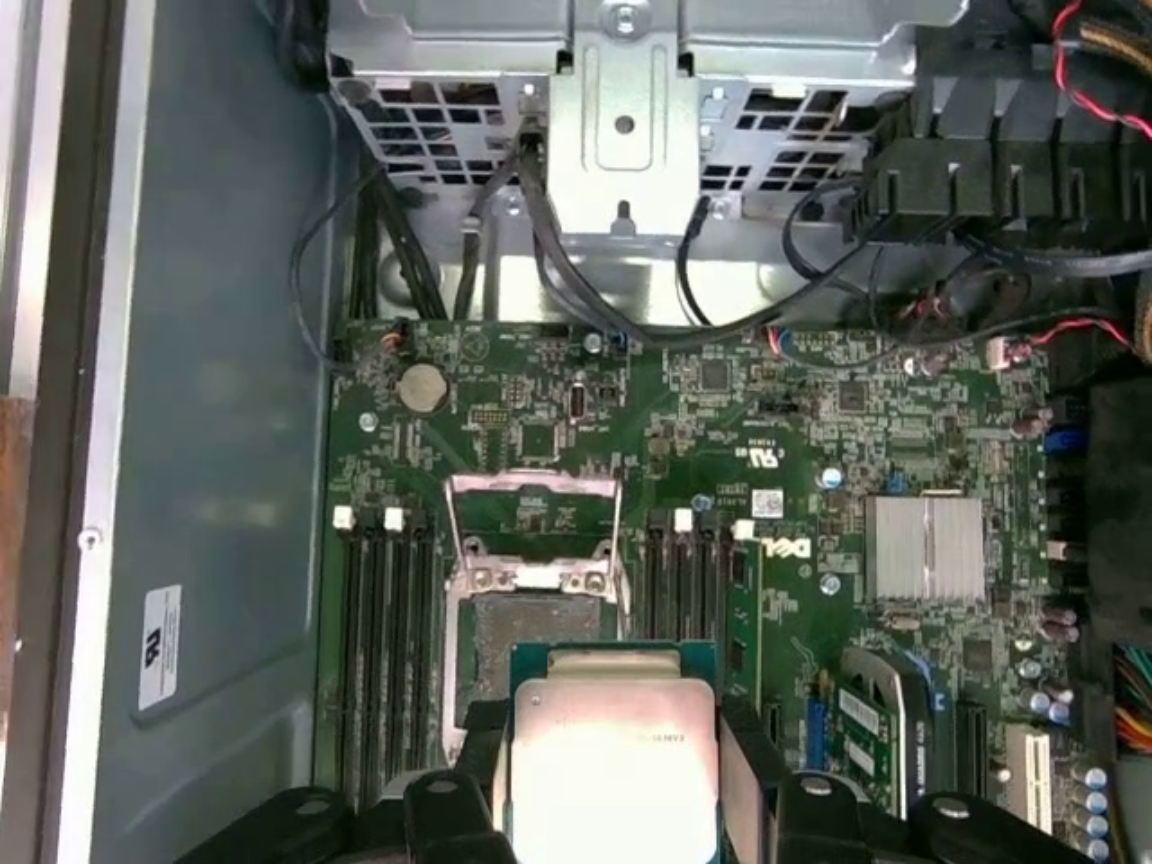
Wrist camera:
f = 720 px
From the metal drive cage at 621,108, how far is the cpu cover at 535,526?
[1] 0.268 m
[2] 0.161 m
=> 2
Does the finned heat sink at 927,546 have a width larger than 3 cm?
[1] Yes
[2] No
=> 1
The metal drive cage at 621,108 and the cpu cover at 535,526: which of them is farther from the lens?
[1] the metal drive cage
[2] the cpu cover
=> 2
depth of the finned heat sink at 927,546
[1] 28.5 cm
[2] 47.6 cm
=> 1
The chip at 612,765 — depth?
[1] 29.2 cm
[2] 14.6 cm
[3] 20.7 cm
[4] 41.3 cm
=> 2
